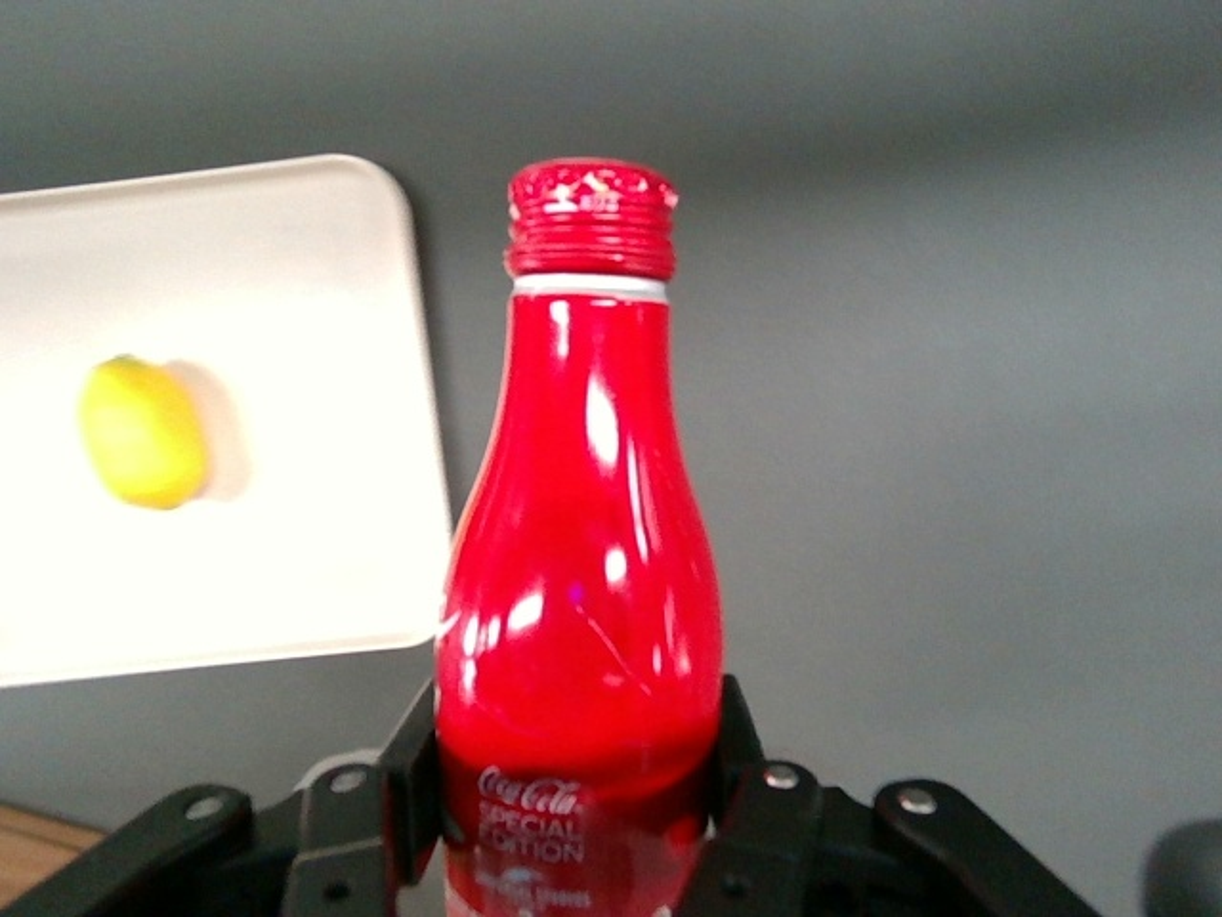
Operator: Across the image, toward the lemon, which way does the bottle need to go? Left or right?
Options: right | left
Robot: left
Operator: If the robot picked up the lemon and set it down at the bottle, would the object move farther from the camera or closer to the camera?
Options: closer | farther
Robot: closer
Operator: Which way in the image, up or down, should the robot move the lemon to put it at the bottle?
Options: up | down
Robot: down
